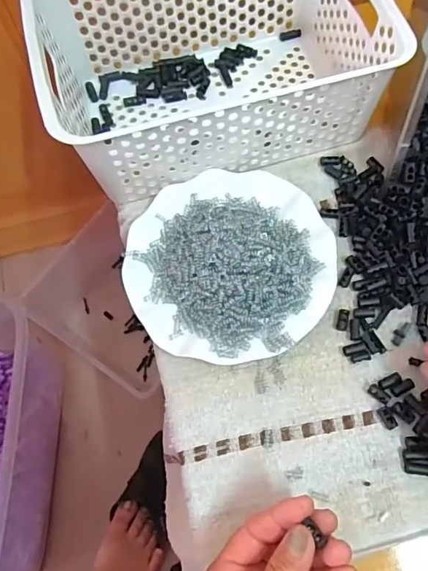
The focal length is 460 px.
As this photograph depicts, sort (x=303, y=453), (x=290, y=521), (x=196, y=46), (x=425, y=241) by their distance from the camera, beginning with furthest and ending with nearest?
(x=196, y=46) → (x=425, y=241) → (x=303, y=453) → (x=290, y=521)

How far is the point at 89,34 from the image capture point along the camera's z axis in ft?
1.57

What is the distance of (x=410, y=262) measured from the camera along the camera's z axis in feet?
1.32

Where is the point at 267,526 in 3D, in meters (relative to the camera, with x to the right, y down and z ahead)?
(0.035, 0.156, 0.294)

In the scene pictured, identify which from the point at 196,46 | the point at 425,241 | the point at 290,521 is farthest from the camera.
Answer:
the point at 196,46

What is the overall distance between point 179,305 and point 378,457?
0.20 meters

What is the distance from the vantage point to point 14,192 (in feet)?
2.76

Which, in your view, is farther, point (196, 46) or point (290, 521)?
point (196, 46)

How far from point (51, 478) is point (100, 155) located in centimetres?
64.9

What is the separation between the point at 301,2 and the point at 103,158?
30.6cm

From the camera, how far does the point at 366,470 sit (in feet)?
1.16

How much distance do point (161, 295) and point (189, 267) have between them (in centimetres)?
3.7

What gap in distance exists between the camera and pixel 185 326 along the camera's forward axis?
1.283ft

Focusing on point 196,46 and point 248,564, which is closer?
point 248,564

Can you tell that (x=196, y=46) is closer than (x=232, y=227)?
No

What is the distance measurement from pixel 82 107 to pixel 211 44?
163 mm

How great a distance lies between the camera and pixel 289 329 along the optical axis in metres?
0.38

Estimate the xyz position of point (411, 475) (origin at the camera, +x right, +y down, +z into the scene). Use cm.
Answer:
(15.3, 14.8, 34.6)

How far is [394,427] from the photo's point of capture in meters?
0.36

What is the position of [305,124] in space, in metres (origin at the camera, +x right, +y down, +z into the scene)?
(0.084, -0.148, 0.415)

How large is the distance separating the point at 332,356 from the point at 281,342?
0.163ft

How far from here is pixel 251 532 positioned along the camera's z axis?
29.8 centimetres

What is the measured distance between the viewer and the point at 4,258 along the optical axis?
0.98 meters
